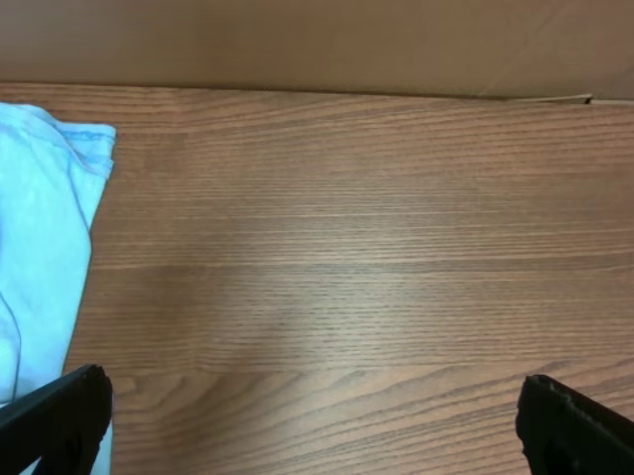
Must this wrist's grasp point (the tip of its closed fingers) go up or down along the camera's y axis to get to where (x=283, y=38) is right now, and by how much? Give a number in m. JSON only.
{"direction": "up", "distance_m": 0.189}

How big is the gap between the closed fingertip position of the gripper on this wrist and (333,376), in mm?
276

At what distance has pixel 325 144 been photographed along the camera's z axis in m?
0.398

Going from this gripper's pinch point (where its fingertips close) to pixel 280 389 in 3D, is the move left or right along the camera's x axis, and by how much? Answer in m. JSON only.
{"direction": "left", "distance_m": 0.029}

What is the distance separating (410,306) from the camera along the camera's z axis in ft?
1.238

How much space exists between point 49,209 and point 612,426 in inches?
15.27

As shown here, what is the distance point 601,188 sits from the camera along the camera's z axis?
0.424 metres

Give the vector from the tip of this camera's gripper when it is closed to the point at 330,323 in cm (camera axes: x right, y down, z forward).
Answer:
(1.3, 4.0, 27.1)

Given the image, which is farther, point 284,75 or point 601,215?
point 601,215

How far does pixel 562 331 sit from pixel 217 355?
0.308 meters

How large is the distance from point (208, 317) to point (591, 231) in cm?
36.7

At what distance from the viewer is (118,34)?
0.321 meters

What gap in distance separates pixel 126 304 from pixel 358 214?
0.211 metres

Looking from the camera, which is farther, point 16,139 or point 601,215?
point 601,215

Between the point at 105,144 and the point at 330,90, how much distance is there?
0.209 metres

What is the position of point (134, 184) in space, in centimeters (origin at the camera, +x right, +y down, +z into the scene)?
(-15.8, -4.6, 37.1)

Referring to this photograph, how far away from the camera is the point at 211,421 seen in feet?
1.116

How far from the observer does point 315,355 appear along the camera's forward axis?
0.360m

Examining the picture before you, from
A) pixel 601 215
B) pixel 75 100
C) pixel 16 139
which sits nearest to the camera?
pixel 16 139

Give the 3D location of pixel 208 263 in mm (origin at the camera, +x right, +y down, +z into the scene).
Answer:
(-92, 22, 364)

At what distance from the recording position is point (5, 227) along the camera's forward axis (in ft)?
1.108

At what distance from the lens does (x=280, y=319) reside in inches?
14.26

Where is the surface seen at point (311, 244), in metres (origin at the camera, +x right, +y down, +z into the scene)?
(-0.005, 0.007, 0.378)

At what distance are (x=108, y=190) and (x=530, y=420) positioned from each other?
0.364 metres

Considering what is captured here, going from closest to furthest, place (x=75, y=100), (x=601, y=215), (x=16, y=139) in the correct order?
(x=16, y=139) → (x=75, y=100) → (x=601, y=215)

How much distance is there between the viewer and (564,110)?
436 mm

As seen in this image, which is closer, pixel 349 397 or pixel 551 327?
pixel 349 397
